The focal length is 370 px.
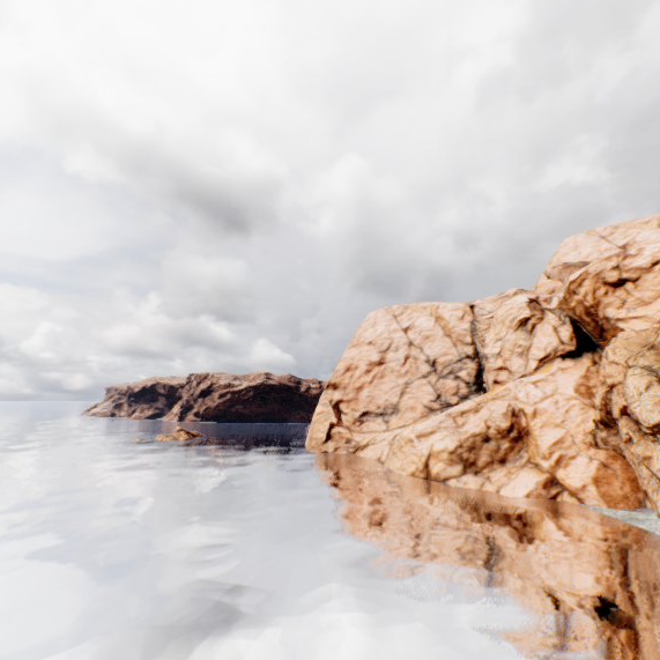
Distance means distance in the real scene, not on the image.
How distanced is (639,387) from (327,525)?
941 inches

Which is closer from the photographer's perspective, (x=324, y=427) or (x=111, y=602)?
(x=111, y=602)

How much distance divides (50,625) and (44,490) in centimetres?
2357

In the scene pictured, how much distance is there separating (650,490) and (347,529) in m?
21.9

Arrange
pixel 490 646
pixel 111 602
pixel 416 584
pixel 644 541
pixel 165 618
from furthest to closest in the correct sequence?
pixel 644 541 → pixel 416 584 → pixel 111 602 → pixel 165 618 → pixel 490 646

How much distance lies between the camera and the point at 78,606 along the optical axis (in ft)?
47.5

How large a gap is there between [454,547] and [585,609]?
7014 millimetres

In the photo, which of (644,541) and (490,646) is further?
(644,541)

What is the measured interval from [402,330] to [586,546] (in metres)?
52.7

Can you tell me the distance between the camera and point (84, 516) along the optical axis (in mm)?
25226

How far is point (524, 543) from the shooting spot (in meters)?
22.0

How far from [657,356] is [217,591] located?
34.4 meters

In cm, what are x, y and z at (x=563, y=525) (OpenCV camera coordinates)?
(1599, 1350, 2551)

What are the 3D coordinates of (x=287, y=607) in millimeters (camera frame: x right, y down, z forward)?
(-1751, 11351, 14750)

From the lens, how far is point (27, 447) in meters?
55.5

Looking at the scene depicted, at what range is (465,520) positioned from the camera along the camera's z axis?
26.0 meters

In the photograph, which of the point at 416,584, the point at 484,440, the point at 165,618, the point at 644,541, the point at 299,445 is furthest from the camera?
the point at 299,445

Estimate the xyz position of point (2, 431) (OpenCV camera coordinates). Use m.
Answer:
(-70.40, 22.16, 77.15)

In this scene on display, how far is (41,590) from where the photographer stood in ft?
51.2

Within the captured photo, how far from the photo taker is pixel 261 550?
20.2 metres

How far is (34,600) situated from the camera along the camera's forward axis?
14.8 meters

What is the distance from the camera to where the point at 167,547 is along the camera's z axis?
20.3m

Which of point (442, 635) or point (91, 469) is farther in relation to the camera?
point (91, 469)
